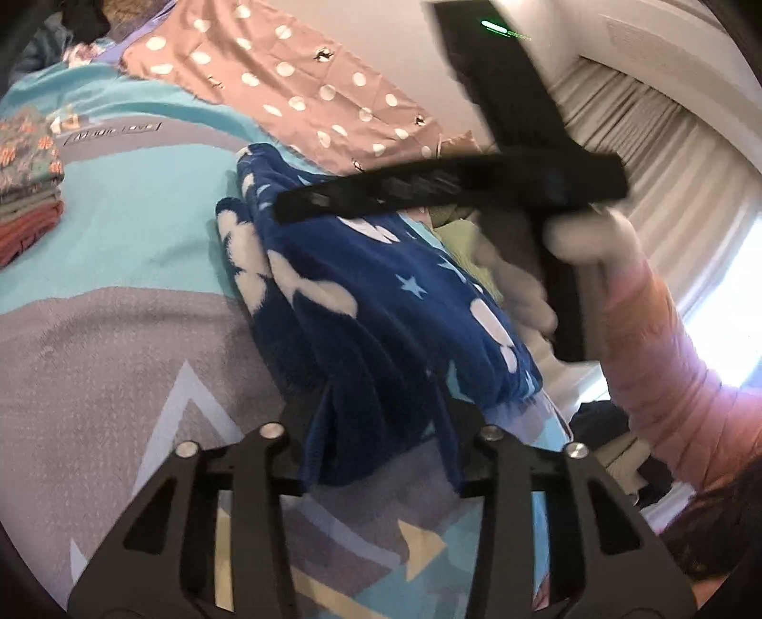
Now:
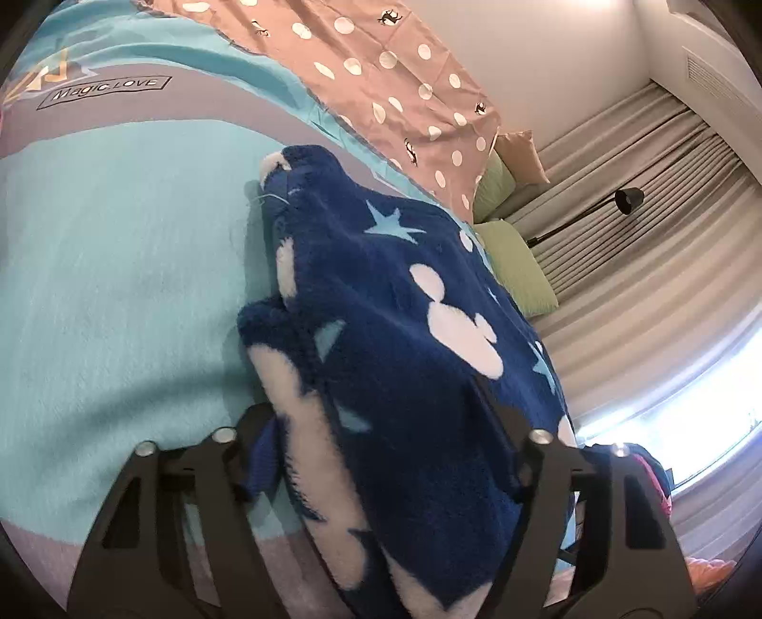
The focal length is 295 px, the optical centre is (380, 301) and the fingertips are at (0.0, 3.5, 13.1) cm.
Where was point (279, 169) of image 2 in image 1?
[246, 155]
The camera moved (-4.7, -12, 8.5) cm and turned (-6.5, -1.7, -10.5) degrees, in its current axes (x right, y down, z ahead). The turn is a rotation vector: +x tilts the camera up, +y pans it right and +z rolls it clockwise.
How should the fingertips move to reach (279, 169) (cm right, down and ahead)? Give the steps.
Match in image 1: (246, 155)
Lens distortion: too large to triangulate
Estimated depth ≈ 15.3 cm
Right of the camera ≈ -5.9 cm
Down from the camera ≈ -7.7 cm
Offset = (right, down, depth) - fingertips = (-5.9, -7.7, 15.3) - (0.0, 3.5, 13.1) = (-5.9, -11.2, 2.2) cm
Between the fingers? no
